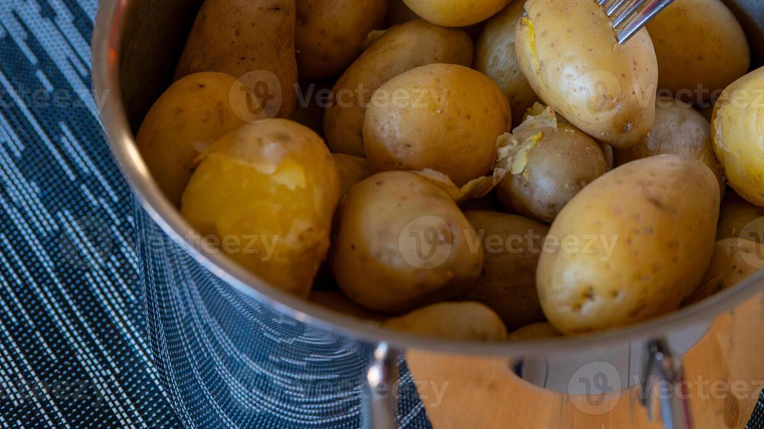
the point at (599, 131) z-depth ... 40.9 cm
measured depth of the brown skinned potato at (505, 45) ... 44.7 cm
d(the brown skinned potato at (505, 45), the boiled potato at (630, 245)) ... 11.1 cm
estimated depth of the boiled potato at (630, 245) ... 35.8 cm
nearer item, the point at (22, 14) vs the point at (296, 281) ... the point at (296, 281)
